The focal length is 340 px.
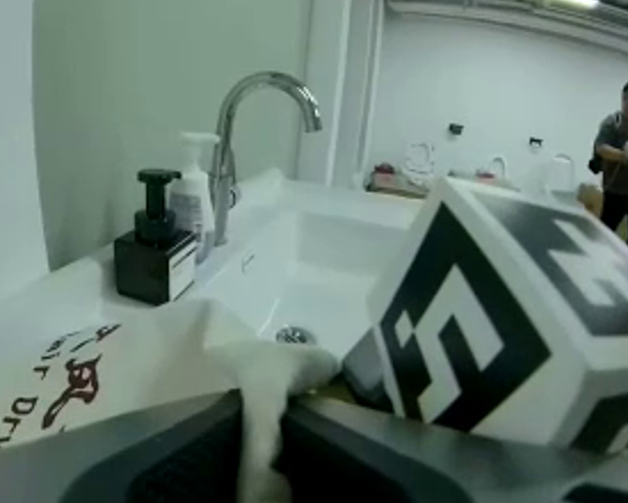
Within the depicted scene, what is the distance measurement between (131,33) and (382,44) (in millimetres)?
4438

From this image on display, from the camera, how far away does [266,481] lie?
0.097m

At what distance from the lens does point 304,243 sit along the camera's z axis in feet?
2.673

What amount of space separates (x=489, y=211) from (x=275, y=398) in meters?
0.082

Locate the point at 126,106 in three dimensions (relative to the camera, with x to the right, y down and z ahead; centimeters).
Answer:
(-31.8, -25.0, 50.2)

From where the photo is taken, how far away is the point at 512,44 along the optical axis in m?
3.841

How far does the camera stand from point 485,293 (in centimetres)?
7.8

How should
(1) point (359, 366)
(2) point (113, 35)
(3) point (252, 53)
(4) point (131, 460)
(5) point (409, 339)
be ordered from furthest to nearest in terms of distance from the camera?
(3) point (252, 53), (2) point (113, 35), (1) point (359, 366), (5) point (409, 339), (4) point (131, 460)

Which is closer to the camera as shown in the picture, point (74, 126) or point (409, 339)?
point (409, 339)

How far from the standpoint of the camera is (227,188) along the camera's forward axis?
0.509 m

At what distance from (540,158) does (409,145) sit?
6.002 feet

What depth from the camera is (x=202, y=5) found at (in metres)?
0.638

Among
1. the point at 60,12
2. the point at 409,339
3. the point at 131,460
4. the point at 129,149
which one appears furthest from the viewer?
the point at 129,149

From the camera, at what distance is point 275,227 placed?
2.202 feet

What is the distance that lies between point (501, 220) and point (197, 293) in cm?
36.2

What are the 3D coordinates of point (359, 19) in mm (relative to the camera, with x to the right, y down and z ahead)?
(404, -1775, 2335)

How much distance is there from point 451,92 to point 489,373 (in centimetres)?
490.1

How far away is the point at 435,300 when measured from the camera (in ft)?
0.309

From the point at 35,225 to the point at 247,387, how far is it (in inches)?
11.34

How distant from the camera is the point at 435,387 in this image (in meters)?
0.089

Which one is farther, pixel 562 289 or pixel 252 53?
pixel 252 53

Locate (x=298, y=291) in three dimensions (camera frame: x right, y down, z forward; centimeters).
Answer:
(-3.2, 8.4, 71.8)

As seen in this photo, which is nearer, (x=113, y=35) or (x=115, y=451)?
(x=115, y=451)
